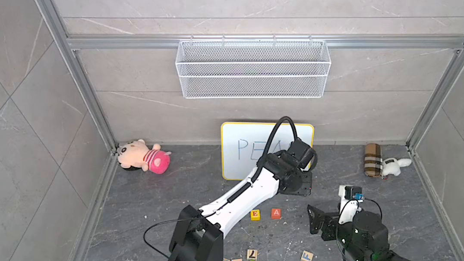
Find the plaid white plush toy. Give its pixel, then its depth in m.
(374, 166), 1.119 m
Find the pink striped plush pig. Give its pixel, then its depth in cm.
(132, 155), 110.0 cm
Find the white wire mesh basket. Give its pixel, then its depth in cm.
(204, 74), 95.5 cm
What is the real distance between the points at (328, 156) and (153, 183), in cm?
65.5
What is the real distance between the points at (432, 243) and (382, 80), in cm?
54.9
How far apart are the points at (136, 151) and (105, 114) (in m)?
0.20
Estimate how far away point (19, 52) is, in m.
0.78
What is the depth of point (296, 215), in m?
1.03
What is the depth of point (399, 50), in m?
0.97
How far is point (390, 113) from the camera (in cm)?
116.6
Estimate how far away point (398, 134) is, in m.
1.25
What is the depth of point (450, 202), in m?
1.09
